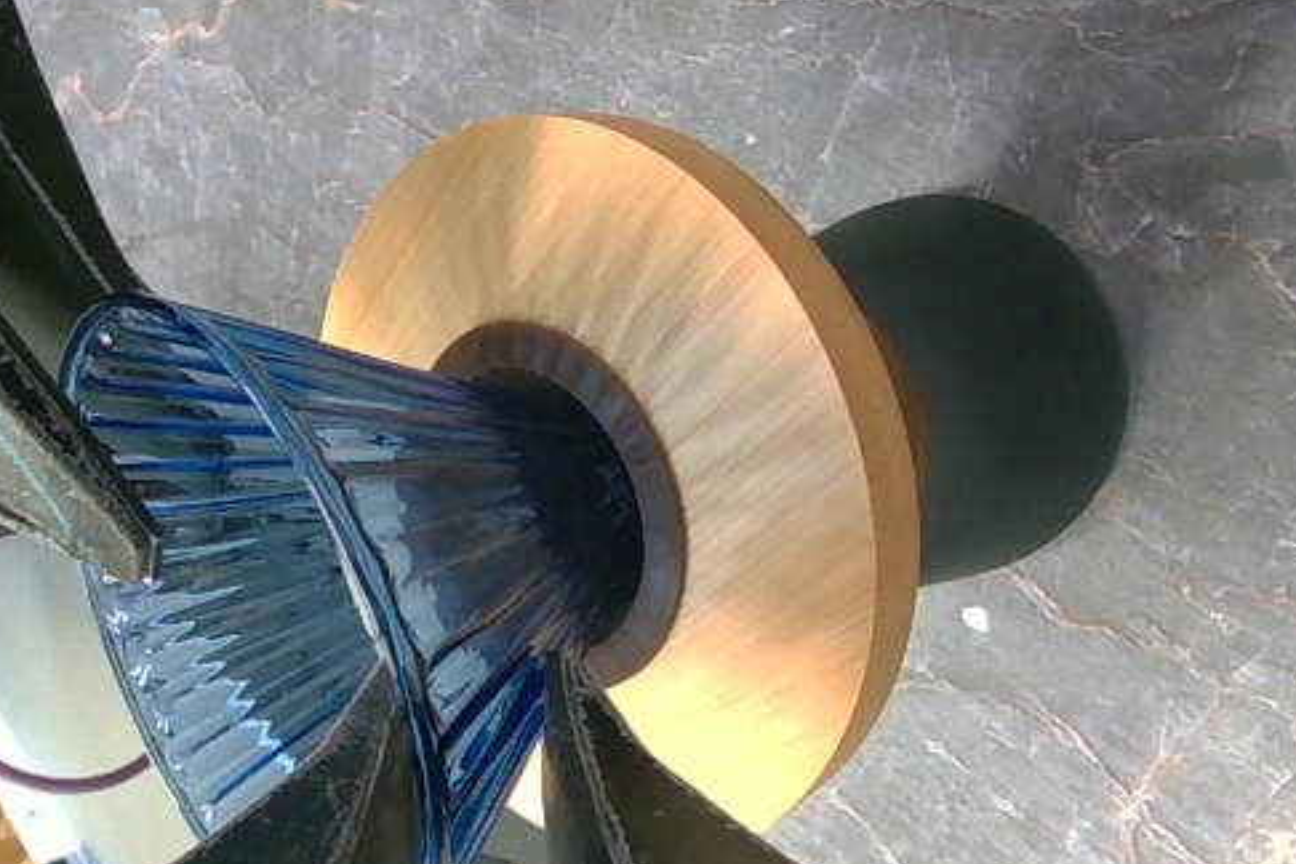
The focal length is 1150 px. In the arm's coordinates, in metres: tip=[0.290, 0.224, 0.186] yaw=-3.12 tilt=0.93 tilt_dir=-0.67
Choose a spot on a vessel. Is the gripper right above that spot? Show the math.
Vessel: pixel (1001, 385)
Going straight down, the gripper lands at: (652, 605)
Gap right in the picture: about -0.003 m
Gap up in the picture: about 0.015 m
Picture right, in the arm's axes = (cos(yaw), sin(yaw)) = (cos(-3.12), sin(-3.12)) = (-1.000, -0.022)
Picture up, in the arm's axes = (-sin(yaw), cos(yaw)) = (0.022, -1.000)
Move = gap right * picture right + gap up * picture up = -0.003 * (-1.000, -0.022) + 0.015 * (0.022, -1.000) = (0.003, -0.015) m
New position = tip + move = (0.290, 0.224) + (0.003, -0.015) = (0.293, 0.209) m
Distance to move = sqrt(0.003^2 + (-0.015)^2) = 0.015 m
Lined up (within 0.02 m)? 0.015 < 0.02, so yes
